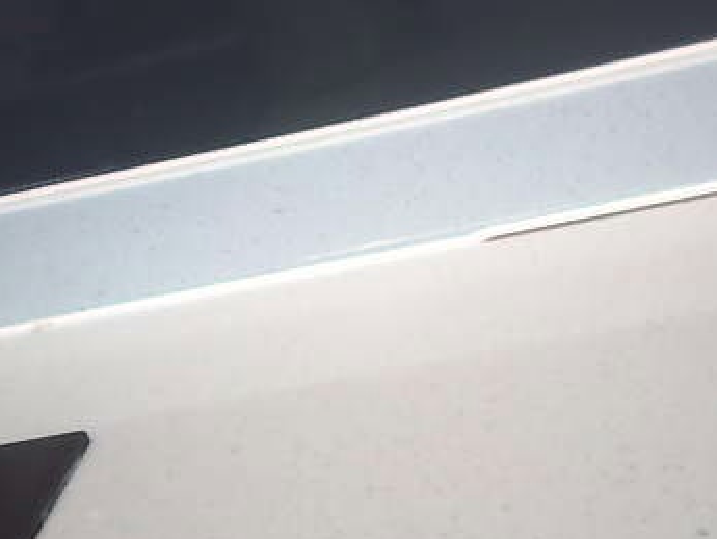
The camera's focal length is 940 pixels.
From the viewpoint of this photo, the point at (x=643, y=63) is 361 millimetres away.
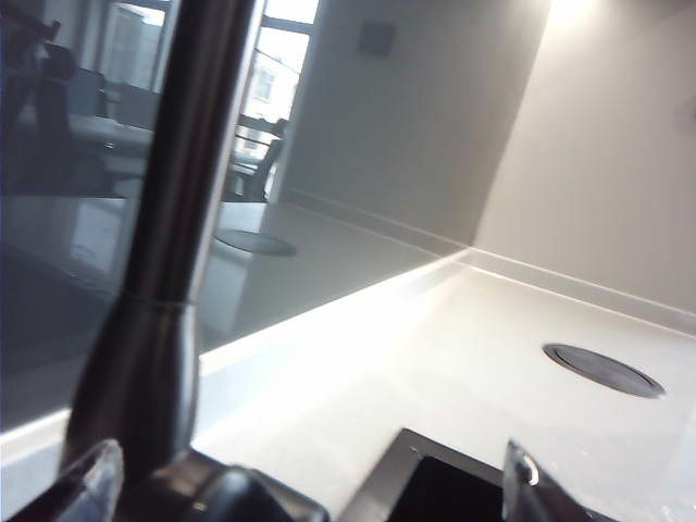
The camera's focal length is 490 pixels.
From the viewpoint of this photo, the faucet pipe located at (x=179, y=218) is 147 millimetres away.
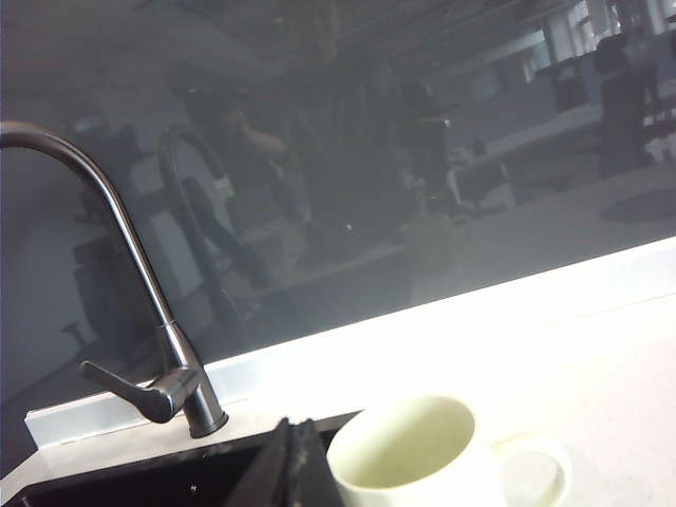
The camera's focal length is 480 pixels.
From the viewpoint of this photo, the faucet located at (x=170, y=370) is 567 millimetres away.
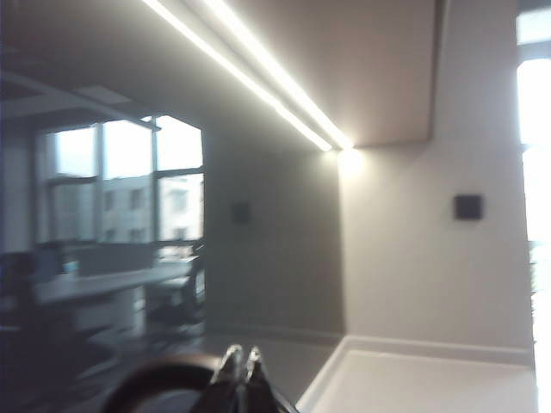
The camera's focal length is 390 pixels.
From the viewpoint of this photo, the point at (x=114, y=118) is 436 millimetres away.
